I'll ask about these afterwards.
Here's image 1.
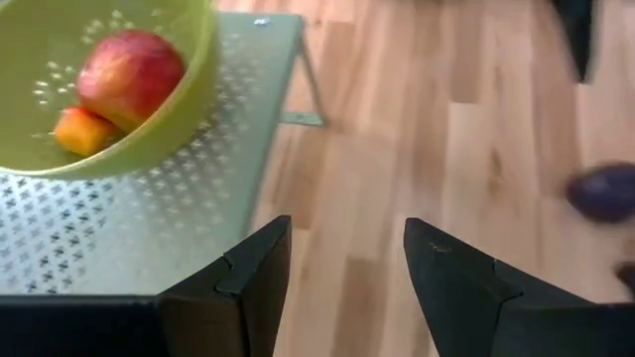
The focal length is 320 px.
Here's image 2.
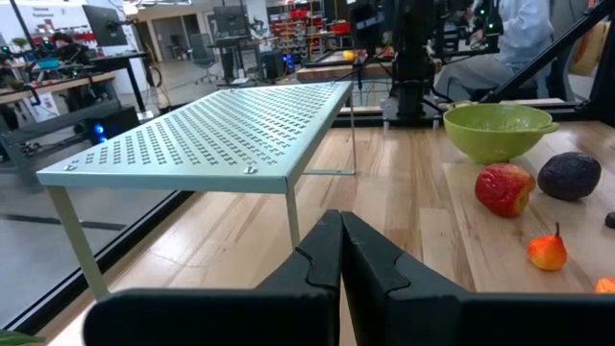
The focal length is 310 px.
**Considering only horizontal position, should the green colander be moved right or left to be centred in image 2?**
left

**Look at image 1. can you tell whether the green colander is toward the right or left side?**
left

